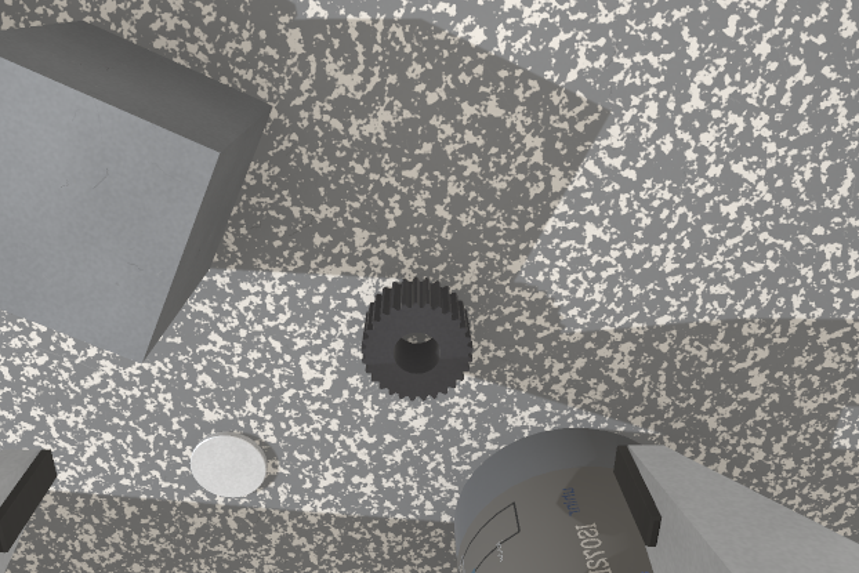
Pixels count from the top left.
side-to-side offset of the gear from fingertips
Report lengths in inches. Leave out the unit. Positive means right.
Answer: 0.6
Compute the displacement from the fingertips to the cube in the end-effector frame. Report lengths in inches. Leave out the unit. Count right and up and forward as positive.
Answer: [-1.6, 2.0, 0.2]
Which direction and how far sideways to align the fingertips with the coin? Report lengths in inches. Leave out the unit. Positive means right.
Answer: -1.3
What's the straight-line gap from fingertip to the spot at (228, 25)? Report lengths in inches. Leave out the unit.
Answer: 3.5
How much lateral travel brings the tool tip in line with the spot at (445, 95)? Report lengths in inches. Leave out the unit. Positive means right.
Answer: 0.9
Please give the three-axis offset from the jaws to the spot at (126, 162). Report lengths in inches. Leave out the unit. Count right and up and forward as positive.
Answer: [-1.3, 2.2, 0.2]
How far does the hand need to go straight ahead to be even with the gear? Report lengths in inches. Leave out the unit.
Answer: 1.5
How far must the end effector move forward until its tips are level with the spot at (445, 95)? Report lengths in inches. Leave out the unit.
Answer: 1.8
